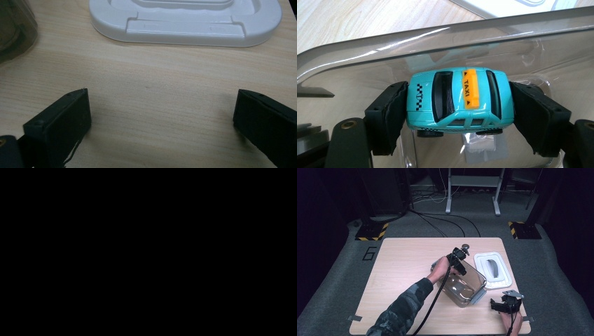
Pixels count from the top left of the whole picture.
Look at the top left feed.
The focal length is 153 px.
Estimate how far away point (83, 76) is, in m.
0.113
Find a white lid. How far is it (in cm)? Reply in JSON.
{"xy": [185, 21], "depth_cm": 13.1}
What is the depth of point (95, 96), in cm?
10.6
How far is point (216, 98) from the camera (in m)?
0.105
